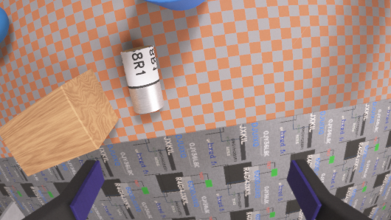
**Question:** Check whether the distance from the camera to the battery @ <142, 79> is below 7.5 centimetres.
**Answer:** No.

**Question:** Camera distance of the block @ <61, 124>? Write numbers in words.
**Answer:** Fifteen centimetres.

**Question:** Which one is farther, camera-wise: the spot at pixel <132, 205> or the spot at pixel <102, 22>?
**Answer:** The spot at pixel <132, 205>.

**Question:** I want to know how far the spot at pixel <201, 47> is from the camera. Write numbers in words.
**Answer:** Eighteen centimetres.

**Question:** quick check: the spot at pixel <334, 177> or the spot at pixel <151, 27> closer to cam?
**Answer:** The spot at pixel <151, 27>.

